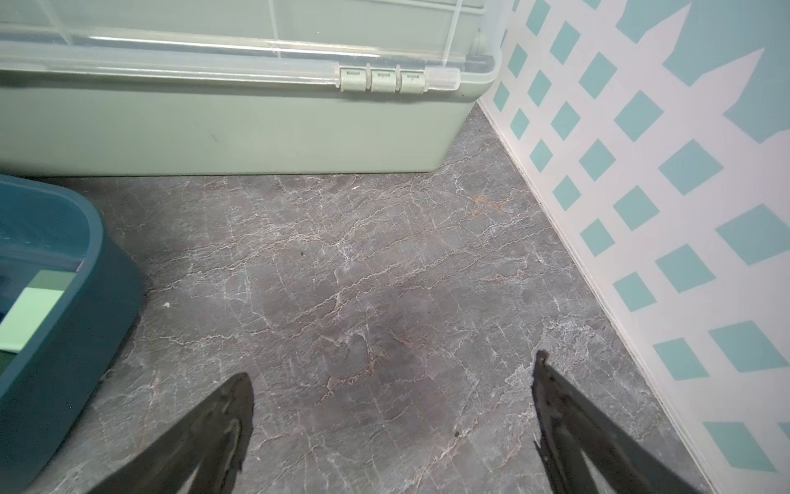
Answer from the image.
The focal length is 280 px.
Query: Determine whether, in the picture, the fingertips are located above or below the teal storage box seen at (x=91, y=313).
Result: below
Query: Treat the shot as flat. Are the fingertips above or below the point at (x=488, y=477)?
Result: above
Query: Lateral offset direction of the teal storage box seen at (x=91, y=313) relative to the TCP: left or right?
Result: left
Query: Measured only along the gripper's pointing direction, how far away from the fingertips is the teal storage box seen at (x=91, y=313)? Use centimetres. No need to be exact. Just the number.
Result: 5
